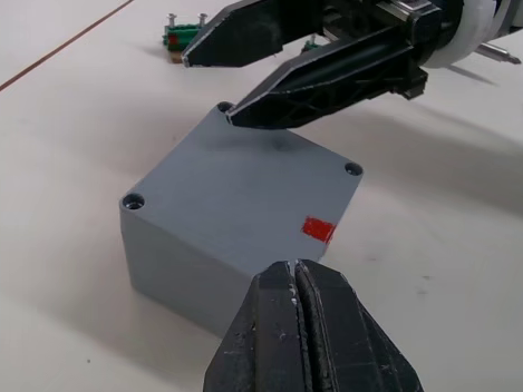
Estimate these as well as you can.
> Please work out how wide the lid at <252, 186> is. Roughly is fine. Reply in plain English.
To fit around the lid at <252, 186>, the fingers should spread 3 in.
